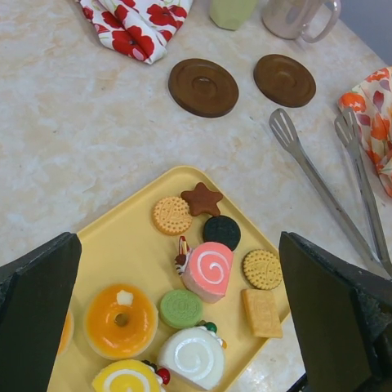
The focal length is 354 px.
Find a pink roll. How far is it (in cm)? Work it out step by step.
Position in the image: (208, 270)
Endpoints: (199, 296), (211, 241)
Size in the image = sqrt((211 - 199)^2 + (296 - 241)^2) = 56 px
Real size: about 5.9 cm
Distance from the camera = focal length * real size / size in the image = 354 * 5.9 / 56 = 37.3 cm
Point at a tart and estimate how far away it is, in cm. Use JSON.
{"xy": [121, 321], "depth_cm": 33.7}
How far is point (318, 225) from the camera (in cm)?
47.8
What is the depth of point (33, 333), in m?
0.101
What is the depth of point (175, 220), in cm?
41.4
